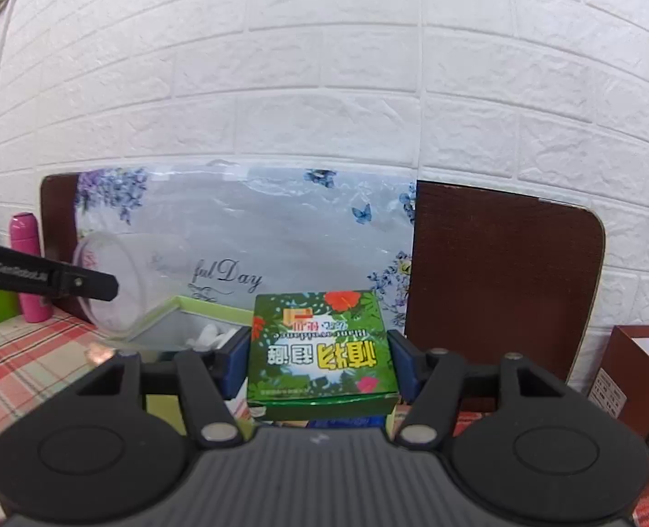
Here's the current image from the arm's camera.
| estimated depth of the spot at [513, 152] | 0.29 m |
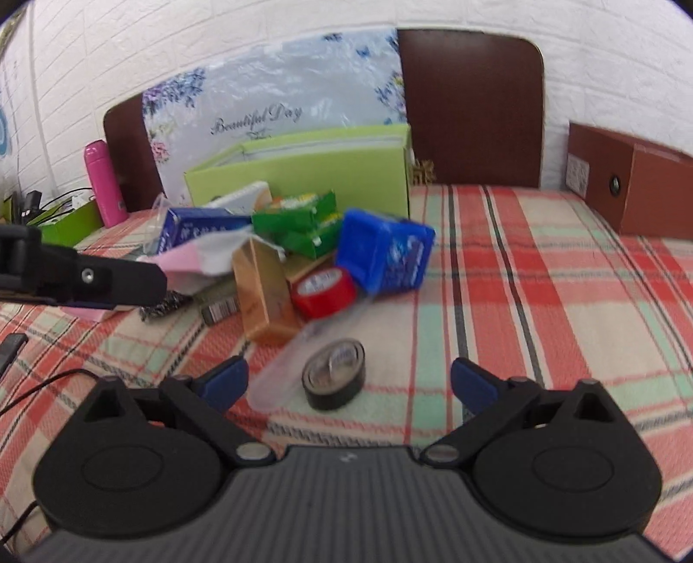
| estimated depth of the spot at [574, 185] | 0.38 m |
